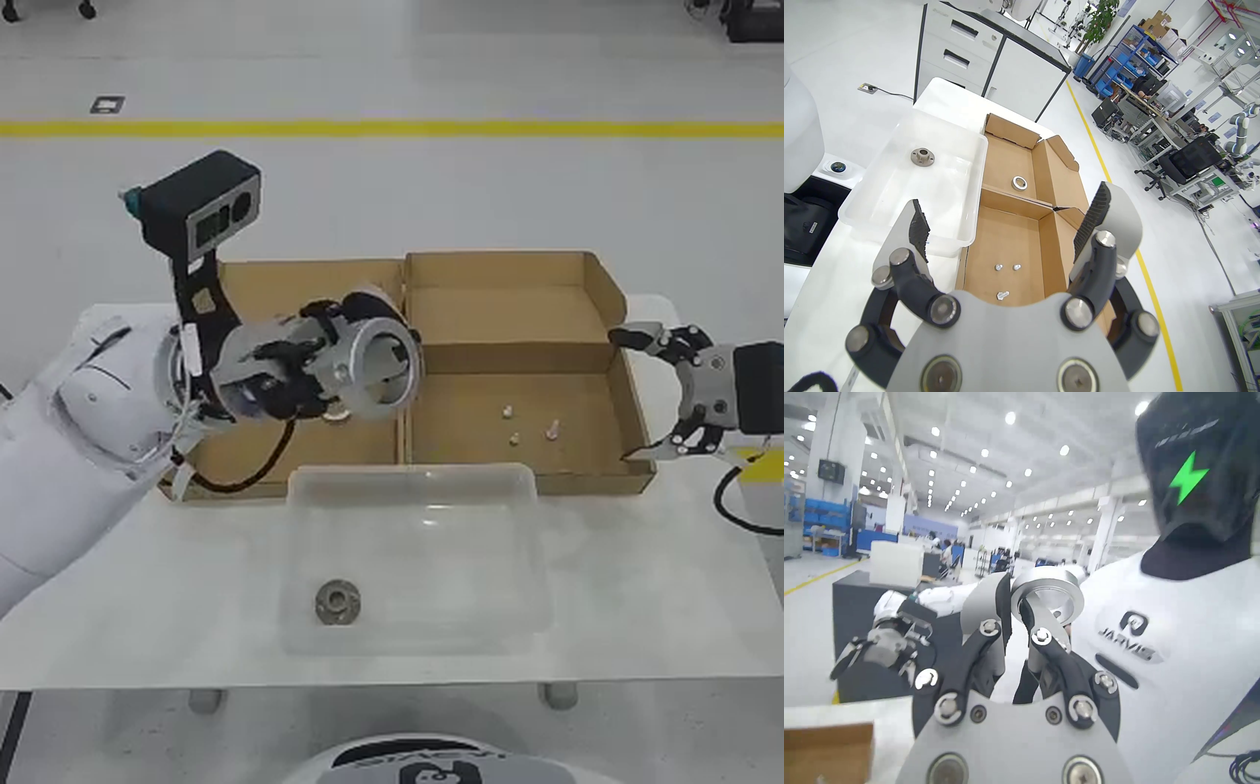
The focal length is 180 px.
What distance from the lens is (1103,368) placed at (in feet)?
0.152

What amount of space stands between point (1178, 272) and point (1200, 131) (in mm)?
3645

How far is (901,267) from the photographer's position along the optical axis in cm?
7.2

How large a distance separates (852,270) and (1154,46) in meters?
6.992

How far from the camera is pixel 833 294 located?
10.06 inches

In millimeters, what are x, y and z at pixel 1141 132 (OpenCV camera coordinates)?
(2869, -1291, 3884)

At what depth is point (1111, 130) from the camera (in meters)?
3.682

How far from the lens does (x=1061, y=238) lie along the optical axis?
17.33 inches

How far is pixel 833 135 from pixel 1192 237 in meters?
4.424

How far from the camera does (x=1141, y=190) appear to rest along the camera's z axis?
2.789 m

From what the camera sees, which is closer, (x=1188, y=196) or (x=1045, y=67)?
(x=1045, y=67)

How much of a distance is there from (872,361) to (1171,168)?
377.5cm

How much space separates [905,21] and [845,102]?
2.219 metres

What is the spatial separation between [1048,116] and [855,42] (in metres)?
2.521

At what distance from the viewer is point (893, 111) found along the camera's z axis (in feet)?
4.468

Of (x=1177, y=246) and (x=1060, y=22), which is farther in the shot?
(x=1060, y=22)

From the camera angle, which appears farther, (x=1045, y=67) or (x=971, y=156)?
(x=1045, y=67)

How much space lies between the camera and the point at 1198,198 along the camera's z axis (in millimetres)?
3413

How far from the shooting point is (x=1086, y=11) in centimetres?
476.8

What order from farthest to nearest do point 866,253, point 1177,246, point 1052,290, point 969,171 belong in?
1. point 1177,246
2. point 969,171
3. point 1052,290
4. point 866,253

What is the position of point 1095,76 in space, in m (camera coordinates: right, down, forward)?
(2.392, -3.309, 5.057)

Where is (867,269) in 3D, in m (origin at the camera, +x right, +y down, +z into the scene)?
(-0.245, 0.135, 0.291)

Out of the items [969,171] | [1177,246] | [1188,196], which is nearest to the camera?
[969,171]
